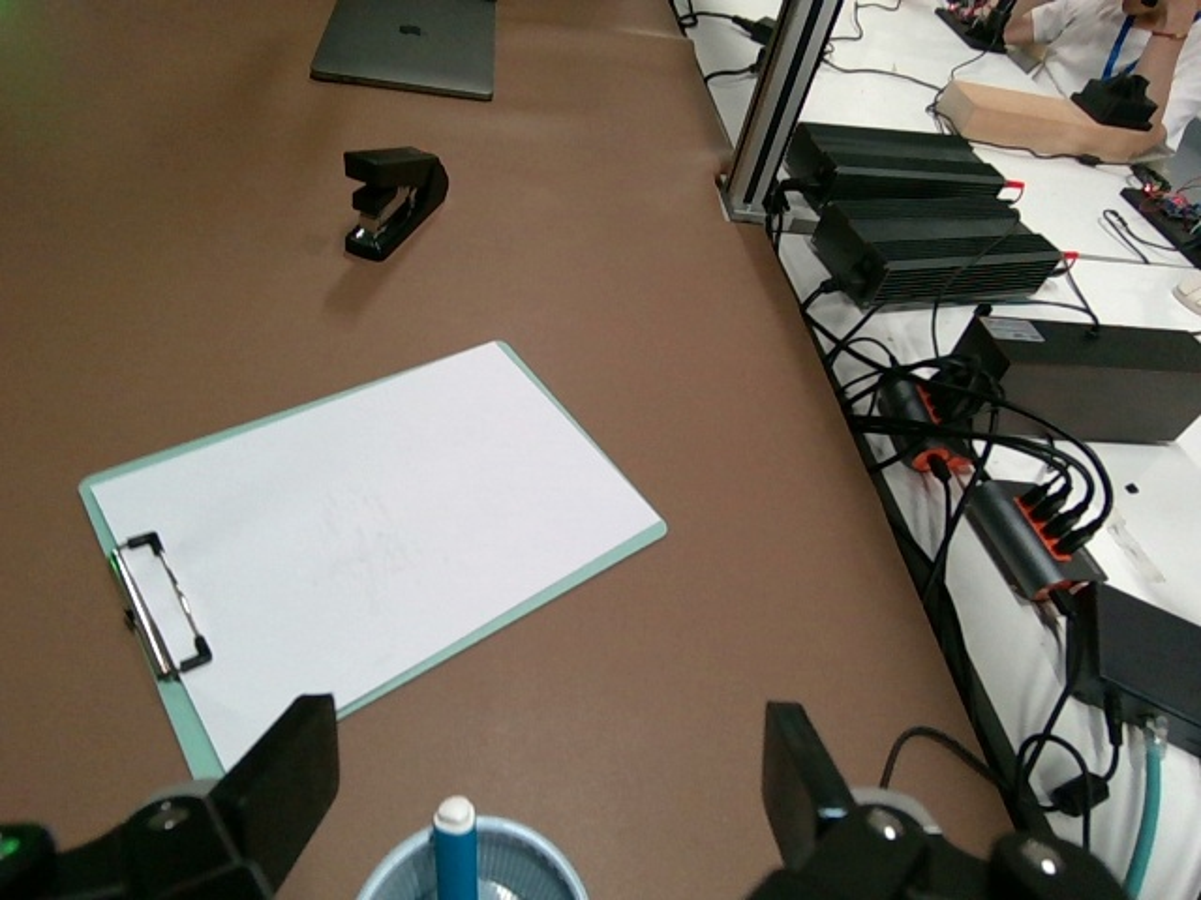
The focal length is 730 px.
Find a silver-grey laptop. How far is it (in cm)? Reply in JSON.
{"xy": [406, 45], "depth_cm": 91.7}
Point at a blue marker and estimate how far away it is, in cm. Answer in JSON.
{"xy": [456, 848], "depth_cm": 25.6}
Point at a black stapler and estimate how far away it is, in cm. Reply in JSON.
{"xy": [402, 179], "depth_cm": 63.3}
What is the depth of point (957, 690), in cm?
46.9
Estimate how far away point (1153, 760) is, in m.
0.448
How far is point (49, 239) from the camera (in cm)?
58.5
